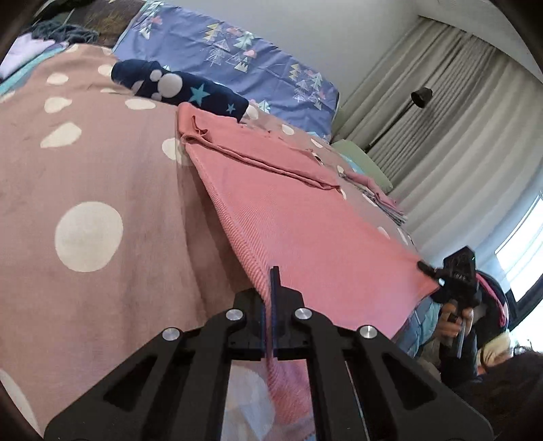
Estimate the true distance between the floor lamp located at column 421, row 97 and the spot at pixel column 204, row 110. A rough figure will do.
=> ~1292 millimetres.
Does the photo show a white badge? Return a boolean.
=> False
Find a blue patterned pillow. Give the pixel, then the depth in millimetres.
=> column 244, row 58, 902 millimetres
